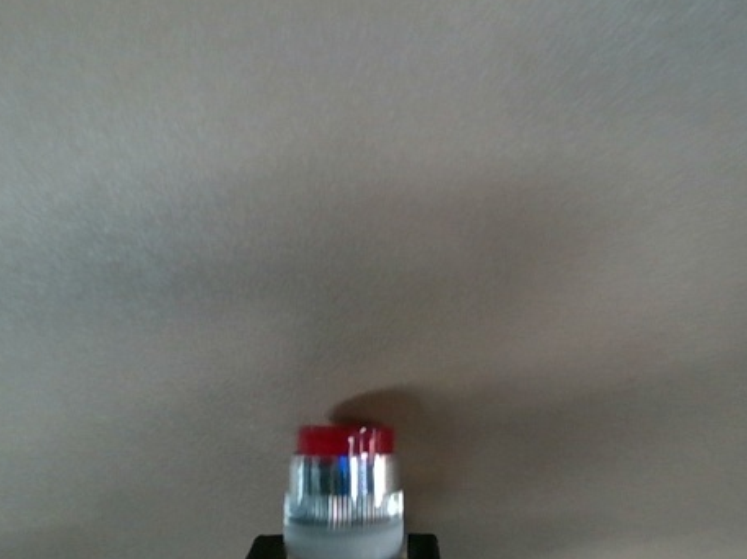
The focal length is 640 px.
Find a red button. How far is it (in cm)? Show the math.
Pixel: (344, 496)
Edges: (285, 501), (402, 501)
Span in the image = 402 − 285 = 117 px
Physical span ≈ 2.7 cm
Depth = focal length × physical span ÷ span in the image = 640 × 2.7 ÷ 117 = 14.8 cm
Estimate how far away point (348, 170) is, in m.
0.140
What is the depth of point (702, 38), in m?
0.123
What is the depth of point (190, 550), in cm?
18.2
